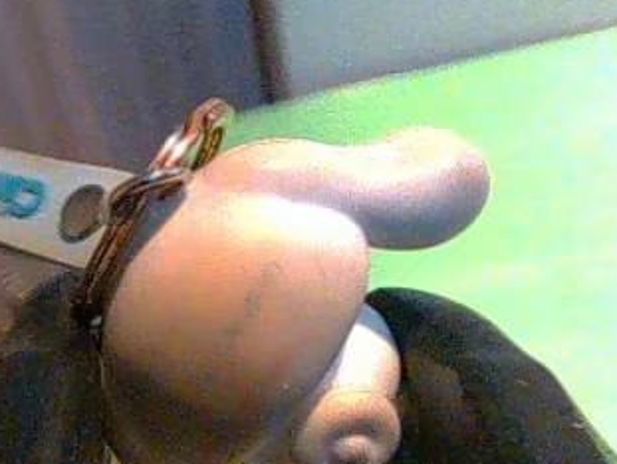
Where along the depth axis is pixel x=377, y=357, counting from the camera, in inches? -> About 3.3 in from the camera.
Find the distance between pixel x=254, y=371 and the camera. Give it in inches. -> Approximately 2.9 in.
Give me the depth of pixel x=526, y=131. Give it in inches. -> Maybe 25.1 in.
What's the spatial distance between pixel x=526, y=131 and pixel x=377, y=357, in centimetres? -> The distance is about 58.2 cm.
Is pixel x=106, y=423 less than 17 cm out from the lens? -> yes
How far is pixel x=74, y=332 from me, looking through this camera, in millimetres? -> Roughly 79 mm from the viewpoint.
